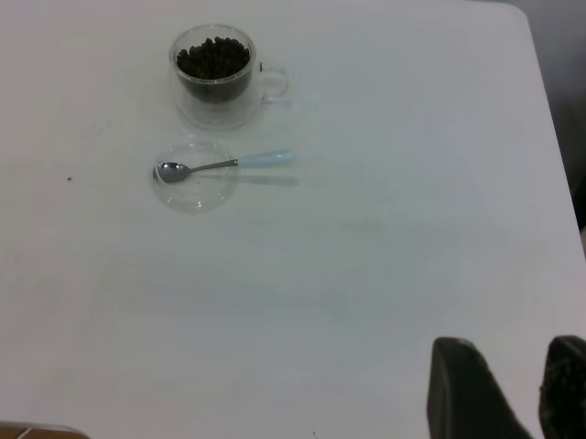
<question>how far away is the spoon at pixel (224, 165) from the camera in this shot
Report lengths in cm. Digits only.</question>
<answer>58.9</answer>
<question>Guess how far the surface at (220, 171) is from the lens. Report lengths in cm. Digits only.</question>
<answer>58.6</answer>
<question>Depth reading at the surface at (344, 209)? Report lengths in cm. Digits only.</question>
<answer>56.3</answer>
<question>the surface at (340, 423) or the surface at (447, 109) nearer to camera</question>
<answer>surface at (340, 423)</answer>
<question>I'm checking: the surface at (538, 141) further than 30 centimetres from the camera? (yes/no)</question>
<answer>yes</answer>
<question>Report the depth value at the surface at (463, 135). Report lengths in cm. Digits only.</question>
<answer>61.5</answer>
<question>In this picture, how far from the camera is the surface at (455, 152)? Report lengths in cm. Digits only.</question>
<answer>60.3</answer>
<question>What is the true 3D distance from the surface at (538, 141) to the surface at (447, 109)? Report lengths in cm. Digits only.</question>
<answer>10.4</answer>
